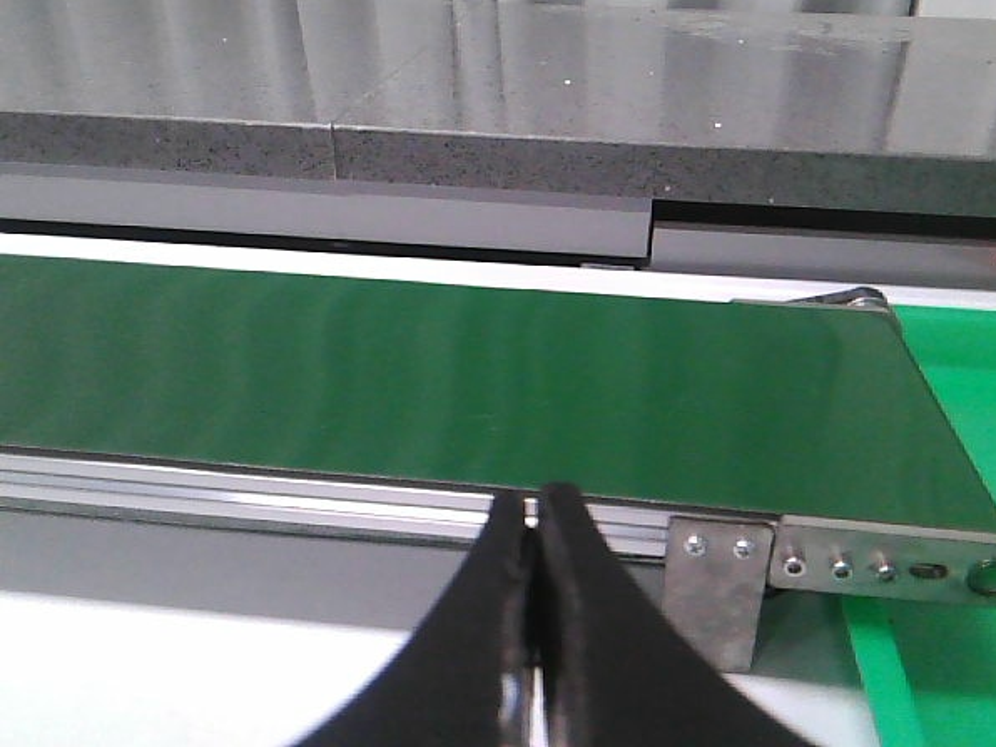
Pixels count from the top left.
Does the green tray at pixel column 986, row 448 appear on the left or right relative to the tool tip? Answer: Looks like right.
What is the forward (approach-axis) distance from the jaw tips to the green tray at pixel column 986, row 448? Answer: About 0.272 m along the axis.
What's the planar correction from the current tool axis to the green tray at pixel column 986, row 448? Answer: Shift 0.224 m to the right and 0.132 m down.
